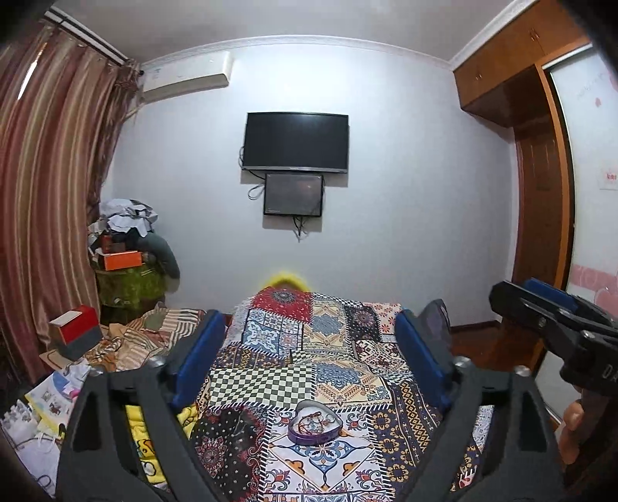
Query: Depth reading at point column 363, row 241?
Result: approx. 1.69 metres
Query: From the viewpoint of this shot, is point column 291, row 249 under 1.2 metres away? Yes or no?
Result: no
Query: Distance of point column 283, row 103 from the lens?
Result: approx. 1.54 metres
